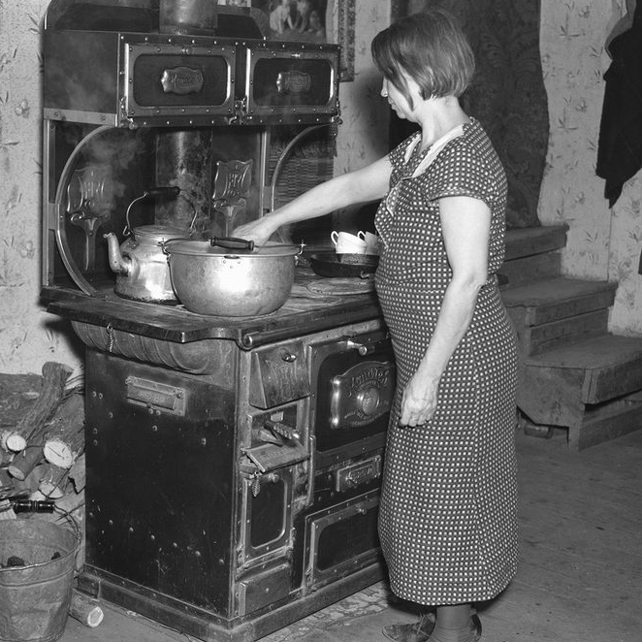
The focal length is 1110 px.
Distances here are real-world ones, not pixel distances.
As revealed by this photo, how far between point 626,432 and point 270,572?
277 cm

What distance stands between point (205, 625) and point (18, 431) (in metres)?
0.88

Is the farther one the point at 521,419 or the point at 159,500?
the point at 521,419

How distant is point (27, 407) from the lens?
3.52 metres

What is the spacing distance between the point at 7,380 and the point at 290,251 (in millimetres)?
1147

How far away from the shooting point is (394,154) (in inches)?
119

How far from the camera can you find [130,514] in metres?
3.15

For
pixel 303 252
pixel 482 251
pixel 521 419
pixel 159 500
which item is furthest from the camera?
pixel 521 419

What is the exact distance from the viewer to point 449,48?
2.65 metres

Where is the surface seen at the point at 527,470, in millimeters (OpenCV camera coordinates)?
(878, 638, 4727)

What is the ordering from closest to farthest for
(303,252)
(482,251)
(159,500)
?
(482,251) < (159,500) < (303,252)

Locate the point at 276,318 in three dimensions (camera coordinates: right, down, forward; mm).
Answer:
(-118, -6, 2969)

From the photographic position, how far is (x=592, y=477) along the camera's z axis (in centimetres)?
467

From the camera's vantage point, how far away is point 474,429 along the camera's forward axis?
280 centimetres

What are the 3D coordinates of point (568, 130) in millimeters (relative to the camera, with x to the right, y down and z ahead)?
(1283, -987, 5757)

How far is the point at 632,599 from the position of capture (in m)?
3.51

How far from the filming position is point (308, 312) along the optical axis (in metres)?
3.06

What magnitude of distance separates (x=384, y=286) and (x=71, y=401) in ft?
4.26

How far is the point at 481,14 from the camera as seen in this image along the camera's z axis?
17.5 feet

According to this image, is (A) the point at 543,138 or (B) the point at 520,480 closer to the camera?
(B) the point at 520,480

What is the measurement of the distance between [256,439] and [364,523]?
0.63m

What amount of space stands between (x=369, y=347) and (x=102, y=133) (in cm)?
103
